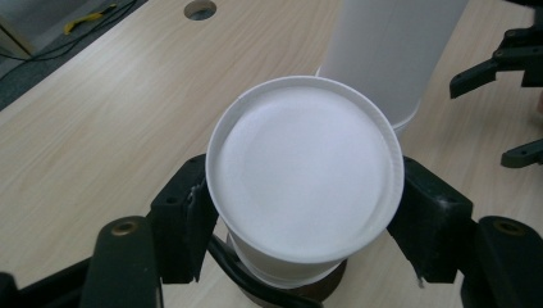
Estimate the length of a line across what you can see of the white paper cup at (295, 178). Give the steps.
True size ≈ 5.4 cm
Endpoints: (220, 216), (392, 130)
Apparent size = √((392 − 220)² + (216 − 130)²) = 192 px
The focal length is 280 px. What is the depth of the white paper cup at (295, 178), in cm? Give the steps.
Depth = focal length × true size ÷ apparent size = 280 × 5.4 ÷ 192 = 7.9 cm
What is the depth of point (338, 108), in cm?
8.4
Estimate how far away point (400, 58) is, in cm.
13.7
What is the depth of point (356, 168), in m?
0.078
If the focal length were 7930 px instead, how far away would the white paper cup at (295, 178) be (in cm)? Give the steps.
Depth = focal length × true size ÷ apparent size = 7930 × 5.4 ÷ 192 = 223.0 cm
